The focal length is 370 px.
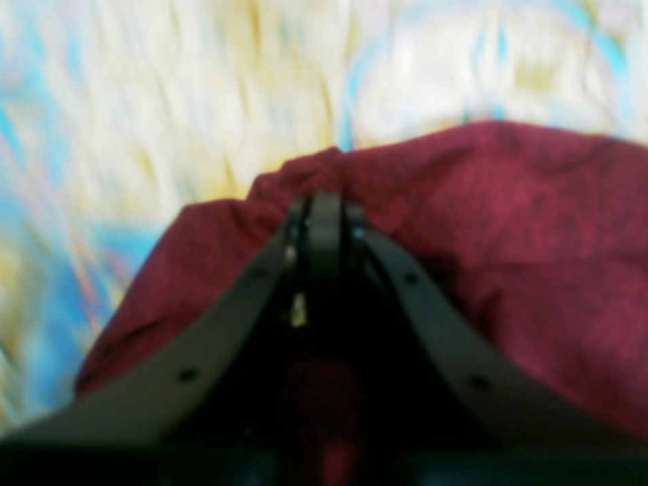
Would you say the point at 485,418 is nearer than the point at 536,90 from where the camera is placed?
Yes

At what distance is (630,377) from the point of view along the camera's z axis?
94 mm

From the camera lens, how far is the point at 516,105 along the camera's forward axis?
102 millimetres

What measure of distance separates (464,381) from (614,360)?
6.7cm

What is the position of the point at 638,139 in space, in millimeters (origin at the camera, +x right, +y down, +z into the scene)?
(85, -28, 97)

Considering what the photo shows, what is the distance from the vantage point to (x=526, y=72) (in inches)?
3.97

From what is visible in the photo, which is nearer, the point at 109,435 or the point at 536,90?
the point at 109,435

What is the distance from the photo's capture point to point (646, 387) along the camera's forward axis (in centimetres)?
9.4

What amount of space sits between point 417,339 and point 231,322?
3.5 cm

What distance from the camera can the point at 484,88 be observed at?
10.4 centimetres

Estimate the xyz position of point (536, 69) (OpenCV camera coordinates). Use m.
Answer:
(0.059, -0.048, 0.101)

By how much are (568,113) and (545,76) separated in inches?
0.47

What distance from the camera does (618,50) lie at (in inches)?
3.83

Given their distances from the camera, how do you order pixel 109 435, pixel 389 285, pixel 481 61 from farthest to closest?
pixel 481 61 → pixel 389 285 → pixel 109 435

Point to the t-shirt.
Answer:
(541, 235)

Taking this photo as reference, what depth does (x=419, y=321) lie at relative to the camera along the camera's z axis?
69mm

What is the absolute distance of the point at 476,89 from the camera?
4.13 inches

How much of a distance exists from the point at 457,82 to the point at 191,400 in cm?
10.4
